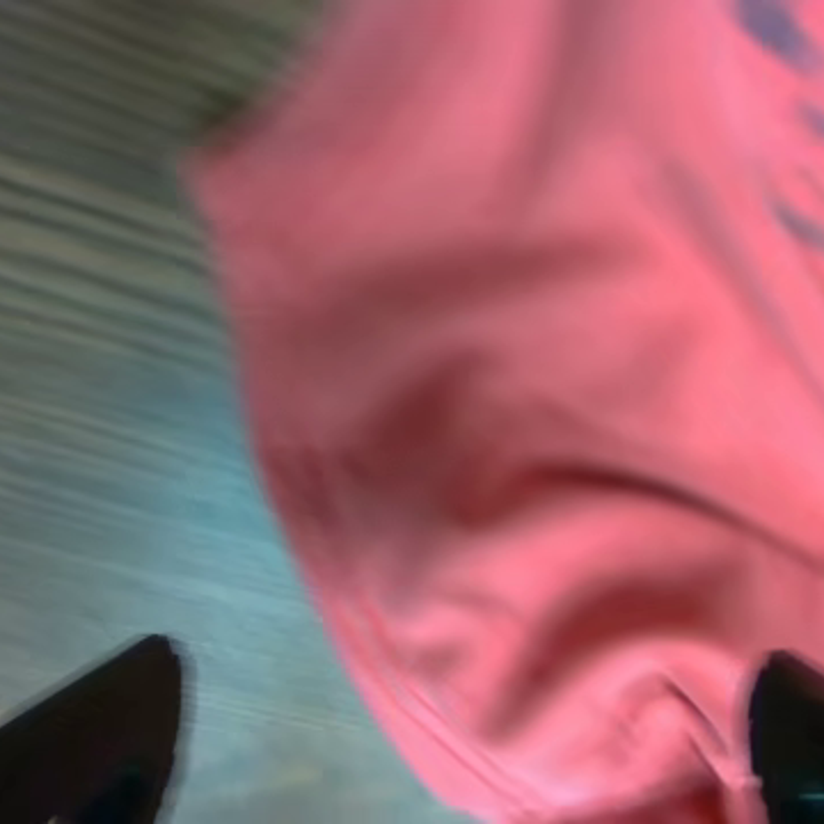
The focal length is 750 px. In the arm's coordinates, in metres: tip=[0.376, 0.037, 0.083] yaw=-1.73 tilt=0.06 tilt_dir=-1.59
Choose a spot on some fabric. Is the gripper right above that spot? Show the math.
Fabric: at (710, 275)
Going straight down, the gripper lands at: (446, 390)
Offset right in the picture ≈ 0.059 m
Offset up in the picture ≈ 0.028 m
Picture right, in the arm's axes = (cos(yaw), sin(yaw)) = (cos(-1.73), sin(-1.73)) = (-0.159, -0.987)
Picture up, in the arm's axes = (-sin(yaw), cos(yaw)) = (0.987, -0.159)
Move = offset right × picture right + offset up × picture up = 0.059 × (-0.159, -0.987) + 0.028 × (0.987, -0.159) = (0.018, -0.063) m
New position = tip + move = (0.376, 0.037) + (0.018, -0.063) = (0.394, -0.026) m
Length of the move = √(0.018² + (-0.063)²) = 0.066 m
Lined up (within 0.02 m)? 0.066 ≥ 0.02, so no
